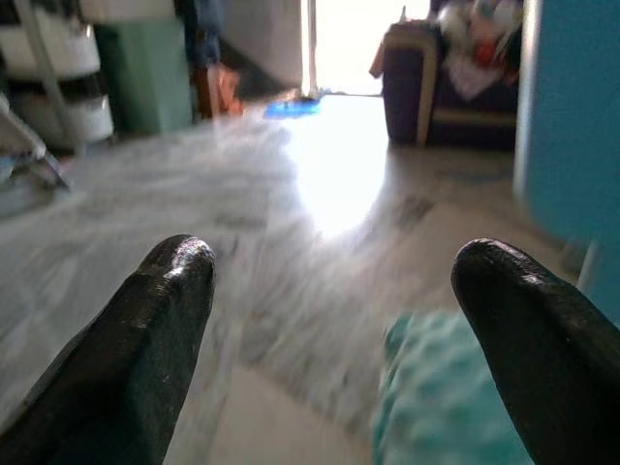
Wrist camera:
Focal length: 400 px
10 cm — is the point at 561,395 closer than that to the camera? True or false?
True
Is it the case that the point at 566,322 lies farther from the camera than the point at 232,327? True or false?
False
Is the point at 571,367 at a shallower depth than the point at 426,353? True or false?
True
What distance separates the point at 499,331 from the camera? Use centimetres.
8.4
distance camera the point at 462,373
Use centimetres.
16.9
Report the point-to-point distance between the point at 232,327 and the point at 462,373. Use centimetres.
71.9
